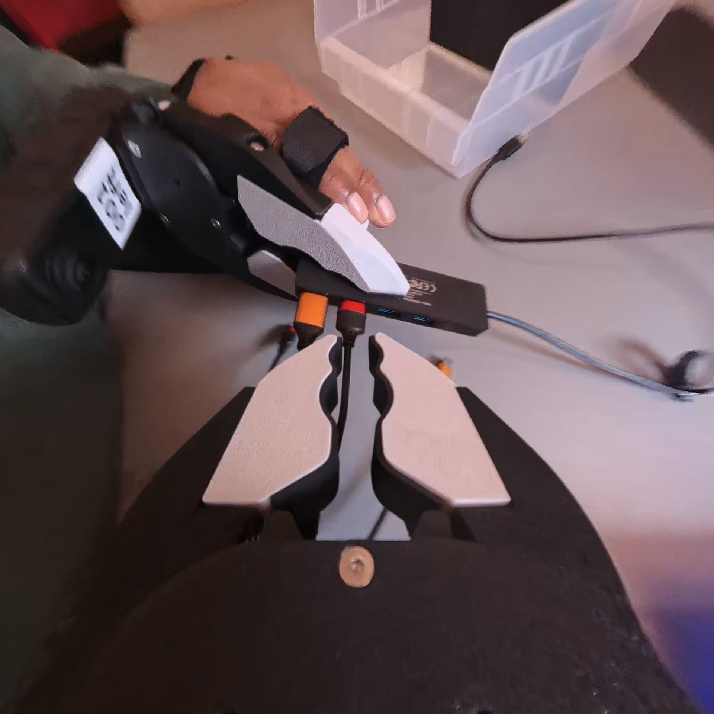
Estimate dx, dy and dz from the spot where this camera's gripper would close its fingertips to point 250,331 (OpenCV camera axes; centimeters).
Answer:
(-8.4, -1.2, 9.4)

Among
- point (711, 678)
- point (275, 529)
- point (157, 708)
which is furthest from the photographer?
point (711, 678)

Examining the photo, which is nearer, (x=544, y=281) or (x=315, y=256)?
(x=315, y=256)

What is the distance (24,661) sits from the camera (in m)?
0.138

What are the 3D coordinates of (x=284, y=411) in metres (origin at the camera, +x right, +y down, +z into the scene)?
(-0.021, 0.016, 0.086)

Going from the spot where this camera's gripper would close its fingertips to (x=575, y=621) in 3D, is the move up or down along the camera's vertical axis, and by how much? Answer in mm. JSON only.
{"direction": "down", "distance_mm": 47}

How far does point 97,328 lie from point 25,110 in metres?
0.153

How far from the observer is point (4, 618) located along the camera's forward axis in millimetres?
135

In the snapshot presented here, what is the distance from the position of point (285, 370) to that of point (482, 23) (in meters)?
0.425

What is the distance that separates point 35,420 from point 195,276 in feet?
0.478

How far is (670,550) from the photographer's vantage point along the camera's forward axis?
0.562ft

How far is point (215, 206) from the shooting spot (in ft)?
0.476

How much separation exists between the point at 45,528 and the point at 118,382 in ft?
0.334

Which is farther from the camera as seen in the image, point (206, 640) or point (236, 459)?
point (236, 459)

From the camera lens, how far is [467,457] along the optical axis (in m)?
0.073

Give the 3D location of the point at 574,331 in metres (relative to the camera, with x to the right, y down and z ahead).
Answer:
(0.161, -0.019, 0.222)

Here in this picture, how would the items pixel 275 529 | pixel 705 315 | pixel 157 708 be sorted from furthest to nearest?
pixel 705 315, pixel 275 529, pixel 157 708

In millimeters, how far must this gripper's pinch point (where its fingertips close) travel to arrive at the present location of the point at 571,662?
119

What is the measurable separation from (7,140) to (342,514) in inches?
13.68

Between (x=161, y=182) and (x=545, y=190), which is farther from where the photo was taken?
(x=545, y=190)

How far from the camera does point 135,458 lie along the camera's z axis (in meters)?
0.206

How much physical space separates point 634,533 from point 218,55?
2.098 feet

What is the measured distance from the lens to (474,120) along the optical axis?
22.6 centimetres

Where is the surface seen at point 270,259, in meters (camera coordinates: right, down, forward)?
(-0.048, -0.054, 0.165)

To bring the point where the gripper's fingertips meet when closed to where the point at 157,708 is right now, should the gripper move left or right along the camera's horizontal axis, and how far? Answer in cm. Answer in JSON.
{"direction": "left", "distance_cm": 2.4}

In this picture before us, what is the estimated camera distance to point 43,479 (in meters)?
0.164

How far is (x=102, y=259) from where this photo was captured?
139 millimetres
